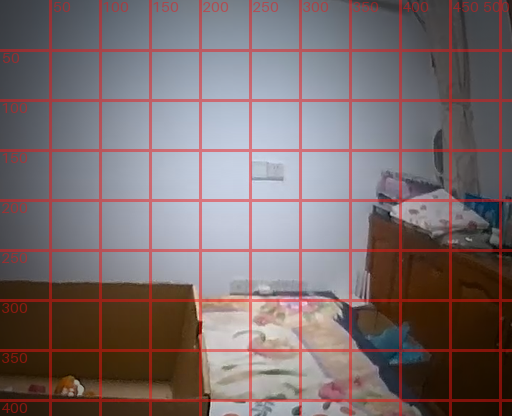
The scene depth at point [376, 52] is 2.25 m.
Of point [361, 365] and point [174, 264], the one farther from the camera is point [174, 264].
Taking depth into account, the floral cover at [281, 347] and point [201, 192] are 1.11 m apart.
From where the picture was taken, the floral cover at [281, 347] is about 1.21 m away.
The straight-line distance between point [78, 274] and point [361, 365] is 1.53 m.
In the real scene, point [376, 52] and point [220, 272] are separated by 1.47 m, point to point.
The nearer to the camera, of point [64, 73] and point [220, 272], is point [64, 73].
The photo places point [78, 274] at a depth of 2.08 m.
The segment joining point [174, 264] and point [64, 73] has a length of 1.10 m.
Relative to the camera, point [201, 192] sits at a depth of 2.15 m.
